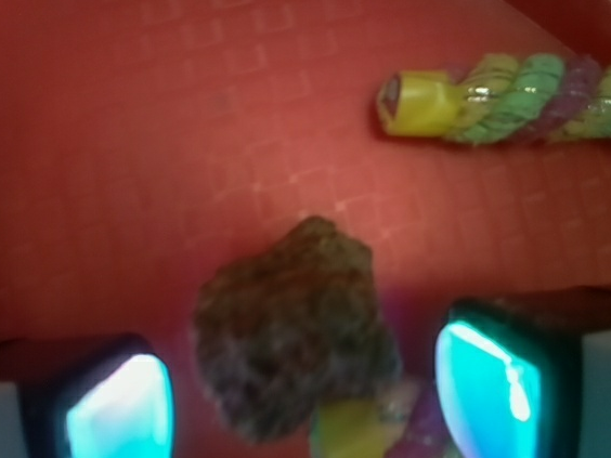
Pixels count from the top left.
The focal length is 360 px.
Along the camera's viewing axis, the spot at pixel (x=28, y=218) is 7.3cm out.
The spot at pixel (x=437, y=186) appears at a camera distance of 8.1cm.
The range from the camera to the spot at pixel (x=444, y=44) is 8.2cm.
The spot at pixel (x=349, y=155) has a depth from the camera of 8.0cm.
From the lens, the spot at pixel (x=168, y=238) is about 7.6cm away.
The spot at pixel (x=171, y=258) has a depth from the camera of 7.6cm.
